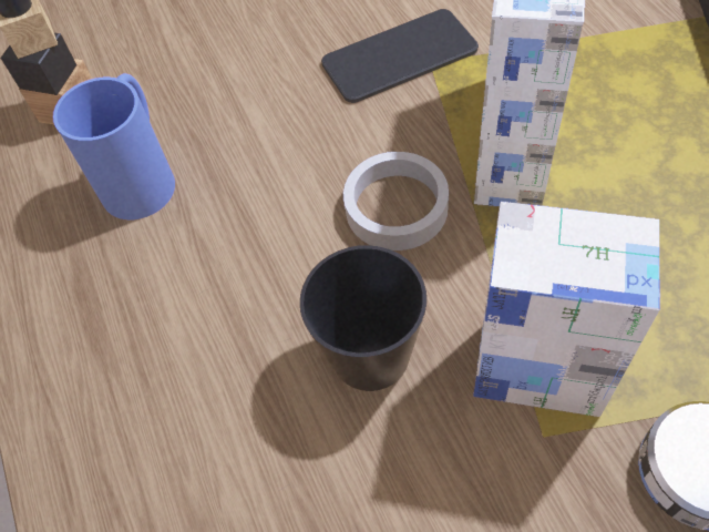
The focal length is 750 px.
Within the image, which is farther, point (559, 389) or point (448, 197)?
point (448, 197)

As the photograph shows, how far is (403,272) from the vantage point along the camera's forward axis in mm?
564

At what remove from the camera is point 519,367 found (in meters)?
0.532

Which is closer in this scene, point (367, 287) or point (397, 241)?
point (367, 287)

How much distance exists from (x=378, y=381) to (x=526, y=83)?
0.821 feet

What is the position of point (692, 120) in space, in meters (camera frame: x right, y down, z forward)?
(0.326, -0.140, 0.724)

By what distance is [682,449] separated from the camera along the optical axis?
52.5 centimetres

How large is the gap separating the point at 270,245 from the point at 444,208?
16.0 cm

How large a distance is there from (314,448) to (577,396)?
20.2cm

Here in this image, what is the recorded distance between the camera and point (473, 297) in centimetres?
64.1

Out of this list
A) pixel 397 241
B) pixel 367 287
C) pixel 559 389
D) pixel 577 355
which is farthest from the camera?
pixel 397 241

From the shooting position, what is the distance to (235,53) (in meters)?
0.824

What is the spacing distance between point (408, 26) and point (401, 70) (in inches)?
2.65

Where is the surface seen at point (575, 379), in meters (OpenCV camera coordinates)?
(0.156, 0.080, 0.530)

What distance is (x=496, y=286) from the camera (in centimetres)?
44.8

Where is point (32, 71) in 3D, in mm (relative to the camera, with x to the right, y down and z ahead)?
(-307, -185, 717)

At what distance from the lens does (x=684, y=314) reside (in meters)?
0.617

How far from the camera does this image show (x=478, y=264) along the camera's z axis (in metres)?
0.658

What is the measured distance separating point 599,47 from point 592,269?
424 mm

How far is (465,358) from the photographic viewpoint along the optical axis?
2.008ft

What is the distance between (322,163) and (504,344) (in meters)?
0.303

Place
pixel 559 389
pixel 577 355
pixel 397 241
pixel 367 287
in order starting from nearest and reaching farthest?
1. pixel 577 355
2. pixel 559 389
3. pixel 367 287
4. pixel 397 241
